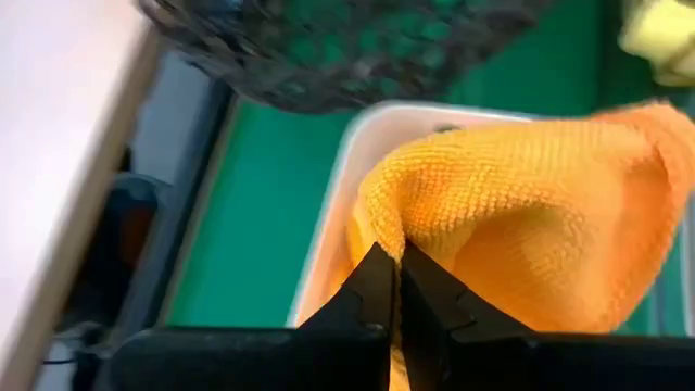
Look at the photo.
Which is closer: the orange towel @ [521, 239], the spot at [186, 24]?
Answer: the orange towel @ [521, 239]
Which is closer: the spot at [424, 275], the spot at [55, 336]?
Answer: the spot at [424, 275]
Which is closer: the spot at [140, 212], the spot at [63, 112]?
Answer: the spot at [140, 212]
Which is closer: the spot at [248, 299], the spot at [50, 32]?
Answer: the spot at [248, 299]
Checking: how far is the spot at [186, 24] from the orange towel @ [521, 239]?
Answer: 211 millimeters
